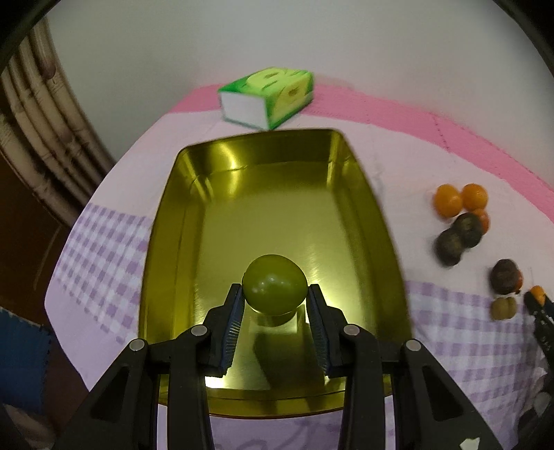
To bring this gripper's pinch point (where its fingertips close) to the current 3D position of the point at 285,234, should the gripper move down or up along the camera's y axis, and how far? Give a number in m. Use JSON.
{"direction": "up", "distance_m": 0.036}

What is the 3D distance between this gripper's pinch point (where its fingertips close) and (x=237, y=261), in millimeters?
62

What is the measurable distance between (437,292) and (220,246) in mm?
207

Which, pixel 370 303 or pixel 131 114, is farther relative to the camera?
pixel 131 114

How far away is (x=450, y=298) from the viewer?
0.145m

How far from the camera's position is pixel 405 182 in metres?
0.217

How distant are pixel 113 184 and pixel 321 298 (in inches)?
13.51

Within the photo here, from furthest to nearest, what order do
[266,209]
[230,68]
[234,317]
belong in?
[230,68] > [266,209] > [234,317]

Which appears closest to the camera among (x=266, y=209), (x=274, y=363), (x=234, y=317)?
(x=234, y=317)

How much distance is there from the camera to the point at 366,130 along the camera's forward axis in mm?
273

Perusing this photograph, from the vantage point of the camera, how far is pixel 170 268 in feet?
0.585

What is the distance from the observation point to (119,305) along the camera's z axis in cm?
16.4

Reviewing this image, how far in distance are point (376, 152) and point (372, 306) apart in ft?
0.656

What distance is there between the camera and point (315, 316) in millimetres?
91

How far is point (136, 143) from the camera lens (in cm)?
31.4

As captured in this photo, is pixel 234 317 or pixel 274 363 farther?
pixel 274 363

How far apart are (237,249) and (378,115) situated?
0.329 metres

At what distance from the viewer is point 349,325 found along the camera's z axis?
0.078 metres

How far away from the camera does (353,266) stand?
0.566 feet

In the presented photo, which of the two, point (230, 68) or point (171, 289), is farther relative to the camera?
point (230, 68)

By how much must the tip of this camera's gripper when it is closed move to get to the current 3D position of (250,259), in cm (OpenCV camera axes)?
(-2.2, -1.4, 5.2)

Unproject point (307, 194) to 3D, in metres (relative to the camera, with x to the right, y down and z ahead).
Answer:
(0.032, -0.042, 0.213)

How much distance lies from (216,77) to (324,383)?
1.952 feet

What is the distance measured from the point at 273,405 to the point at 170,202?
196mm

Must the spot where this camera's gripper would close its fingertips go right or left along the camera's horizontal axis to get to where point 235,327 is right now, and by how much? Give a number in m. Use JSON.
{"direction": "left", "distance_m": 0.018}

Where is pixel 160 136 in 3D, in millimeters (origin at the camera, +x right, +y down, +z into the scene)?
(-206, -177, 312)

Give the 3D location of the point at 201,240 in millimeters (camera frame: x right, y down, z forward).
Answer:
(-71, 4, 195)
